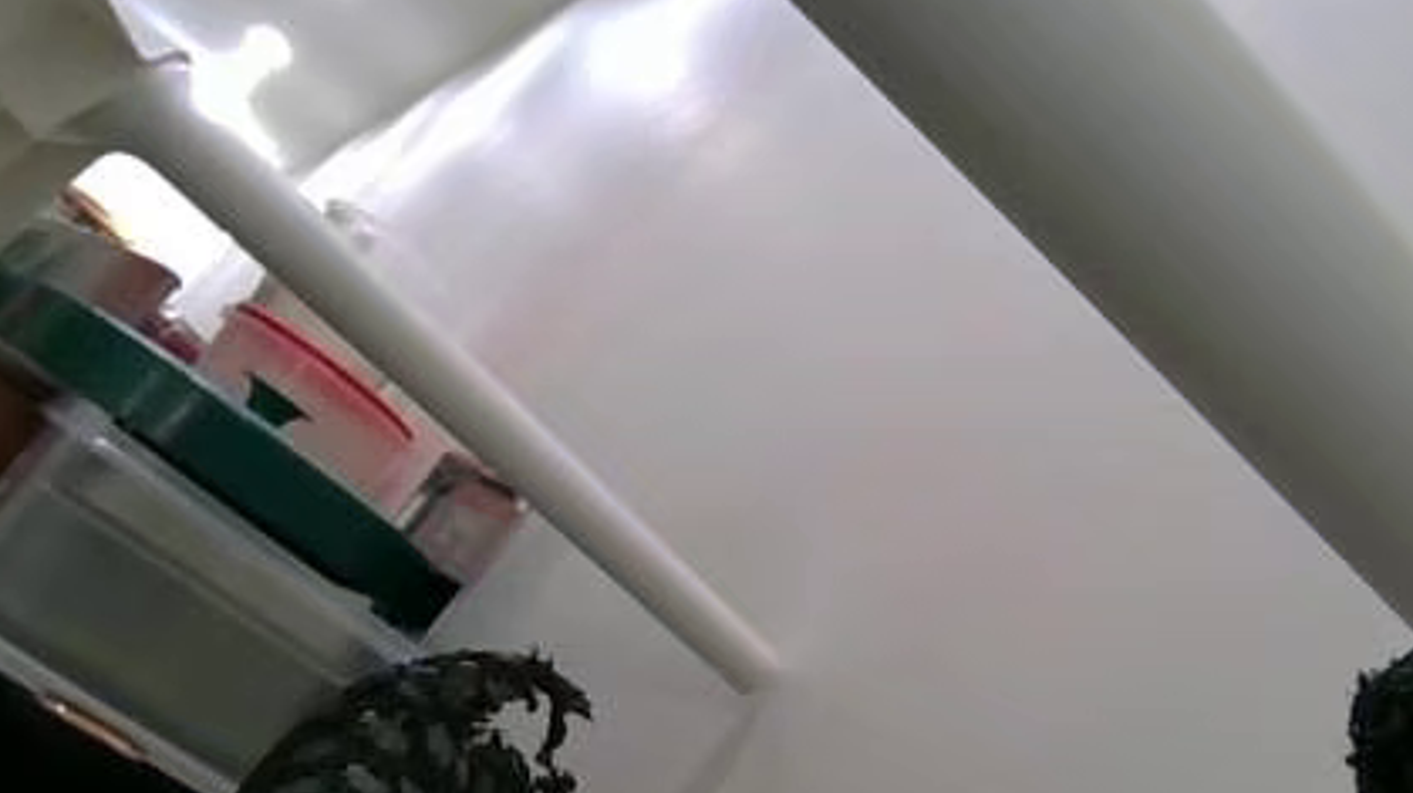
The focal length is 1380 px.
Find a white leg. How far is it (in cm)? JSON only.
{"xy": [237, 190], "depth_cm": 49.1}
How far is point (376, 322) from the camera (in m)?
0.553
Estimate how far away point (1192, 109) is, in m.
0.148
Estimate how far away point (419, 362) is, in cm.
57.0
